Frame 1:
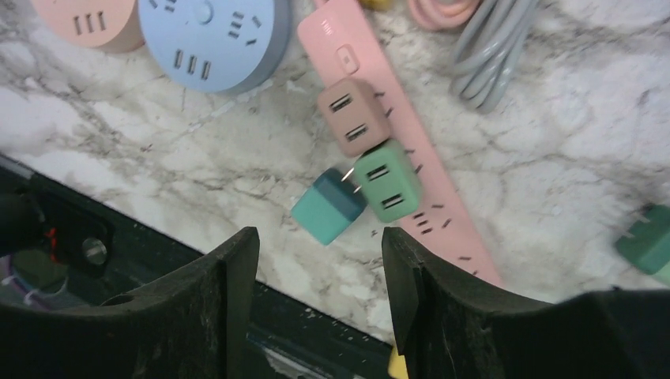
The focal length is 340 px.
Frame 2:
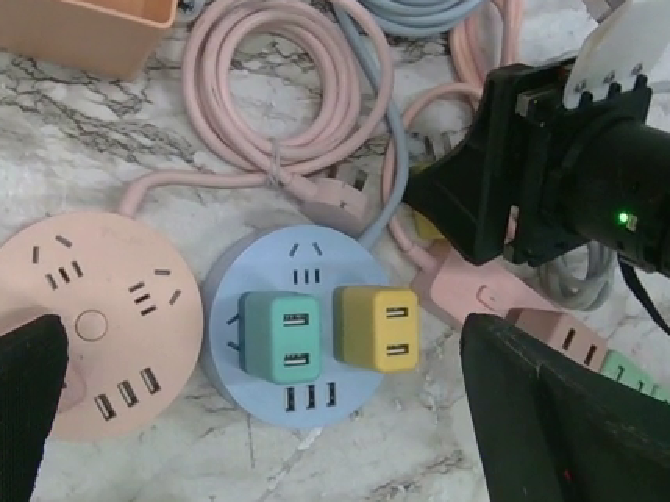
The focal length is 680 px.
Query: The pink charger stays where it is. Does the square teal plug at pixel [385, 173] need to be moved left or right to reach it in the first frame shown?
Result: Left.
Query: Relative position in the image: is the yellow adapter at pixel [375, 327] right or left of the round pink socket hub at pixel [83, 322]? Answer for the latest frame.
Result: Right.
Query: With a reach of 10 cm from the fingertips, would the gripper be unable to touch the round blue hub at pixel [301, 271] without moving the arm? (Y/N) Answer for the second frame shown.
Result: Y.
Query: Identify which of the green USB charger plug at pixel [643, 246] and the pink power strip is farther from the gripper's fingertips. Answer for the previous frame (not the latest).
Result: The green USB charger plug.
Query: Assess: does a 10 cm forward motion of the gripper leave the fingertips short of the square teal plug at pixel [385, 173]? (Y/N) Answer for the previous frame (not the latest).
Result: N.
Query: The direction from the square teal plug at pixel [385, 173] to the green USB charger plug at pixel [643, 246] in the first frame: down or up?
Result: Down.
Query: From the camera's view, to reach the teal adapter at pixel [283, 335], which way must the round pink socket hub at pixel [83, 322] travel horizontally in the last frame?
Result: Right.
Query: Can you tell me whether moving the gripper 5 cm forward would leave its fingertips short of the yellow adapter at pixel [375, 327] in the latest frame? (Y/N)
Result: Y.
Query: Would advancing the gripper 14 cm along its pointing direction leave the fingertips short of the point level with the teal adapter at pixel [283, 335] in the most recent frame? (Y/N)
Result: N.
